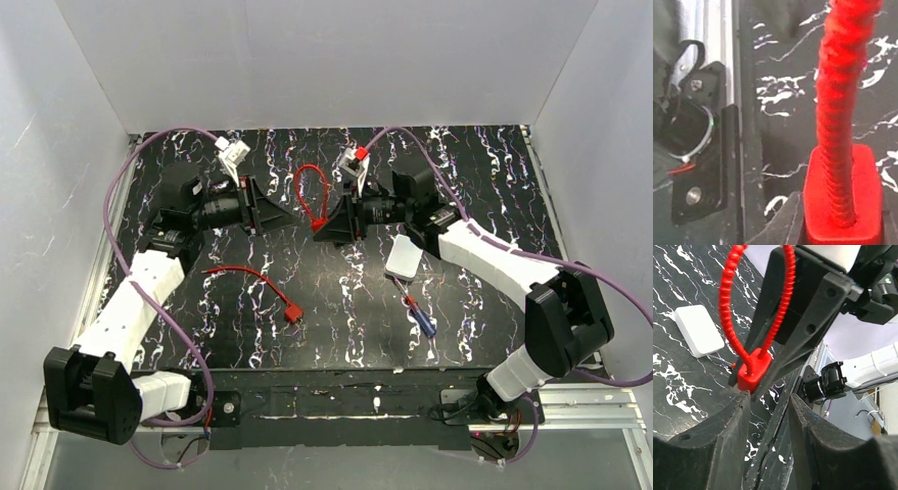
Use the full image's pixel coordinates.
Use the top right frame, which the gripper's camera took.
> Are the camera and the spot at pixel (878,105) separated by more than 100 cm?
no
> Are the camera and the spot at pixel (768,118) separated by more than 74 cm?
no
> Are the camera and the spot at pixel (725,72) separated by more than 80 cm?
no
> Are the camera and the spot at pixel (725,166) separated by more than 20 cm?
yes
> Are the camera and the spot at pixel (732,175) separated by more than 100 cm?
no
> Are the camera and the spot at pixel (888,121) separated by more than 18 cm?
yes
